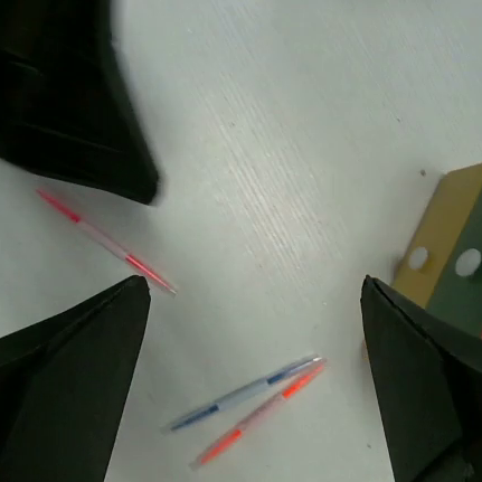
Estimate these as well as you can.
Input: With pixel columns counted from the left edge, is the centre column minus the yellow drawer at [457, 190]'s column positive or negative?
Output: negative
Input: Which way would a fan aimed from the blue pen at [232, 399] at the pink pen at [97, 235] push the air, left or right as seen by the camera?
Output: left
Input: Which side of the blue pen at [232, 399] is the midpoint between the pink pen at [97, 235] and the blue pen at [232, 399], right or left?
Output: left
